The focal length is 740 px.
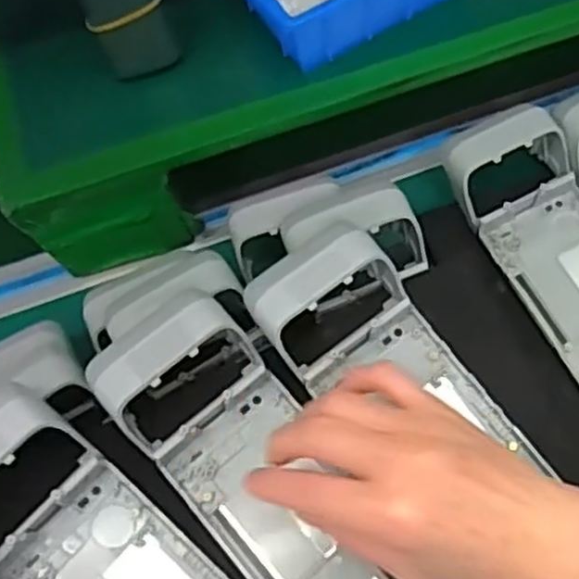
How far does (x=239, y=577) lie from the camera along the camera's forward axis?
40.4cm

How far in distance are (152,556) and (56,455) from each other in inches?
2.97

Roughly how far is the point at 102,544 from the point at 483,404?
0.224m

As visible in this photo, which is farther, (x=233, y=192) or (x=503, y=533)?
(x=233, y=192)

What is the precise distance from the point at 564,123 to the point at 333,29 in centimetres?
17.1

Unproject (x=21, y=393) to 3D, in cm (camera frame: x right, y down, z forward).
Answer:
(-14.1, 5.5, 41.6)

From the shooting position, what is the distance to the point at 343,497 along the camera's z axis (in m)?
0.344

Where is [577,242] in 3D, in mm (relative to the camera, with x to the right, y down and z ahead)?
(200, -33, 497)

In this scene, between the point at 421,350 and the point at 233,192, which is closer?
the point at 421,350

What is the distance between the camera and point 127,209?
19.99 inches

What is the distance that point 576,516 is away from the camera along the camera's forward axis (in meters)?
0.338

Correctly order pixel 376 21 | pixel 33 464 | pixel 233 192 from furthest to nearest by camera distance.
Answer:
pixel 233 192 > pixel 376 21 > pixel 33 464

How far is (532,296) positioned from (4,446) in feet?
1.081

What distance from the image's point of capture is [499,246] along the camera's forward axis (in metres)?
0.502

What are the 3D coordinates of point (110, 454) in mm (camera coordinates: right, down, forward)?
(-98, 92, 429)

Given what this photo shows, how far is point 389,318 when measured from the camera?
43.9 centimetres

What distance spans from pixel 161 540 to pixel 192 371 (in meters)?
0.099

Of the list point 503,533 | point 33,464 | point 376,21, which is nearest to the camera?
point 503,533

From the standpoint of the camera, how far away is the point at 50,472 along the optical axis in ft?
1.379

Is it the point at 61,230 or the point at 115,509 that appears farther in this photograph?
the point at 61,230

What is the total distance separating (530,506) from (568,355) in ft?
0.529

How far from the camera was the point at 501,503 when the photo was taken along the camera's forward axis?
0.335 meters

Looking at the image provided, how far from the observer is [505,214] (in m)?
0.501
